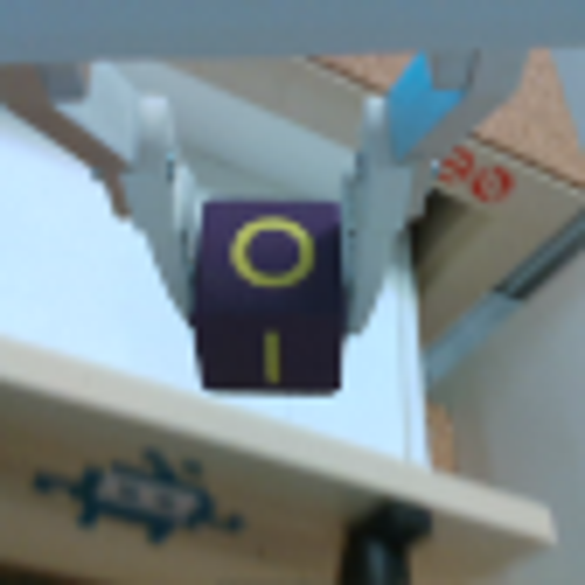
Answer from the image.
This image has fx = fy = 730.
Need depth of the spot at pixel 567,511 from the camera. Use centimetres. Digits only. 45.3
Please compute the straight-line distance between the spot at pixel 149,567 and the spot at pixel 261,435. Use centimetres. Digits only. 12.6
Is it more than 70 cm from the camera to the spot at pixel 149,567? no
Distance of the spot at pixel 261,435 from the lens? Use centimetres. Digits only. 28.3
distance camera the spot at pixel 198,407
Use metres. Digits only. 0.277
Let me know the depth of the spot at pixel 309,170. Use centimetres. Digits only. 48.4
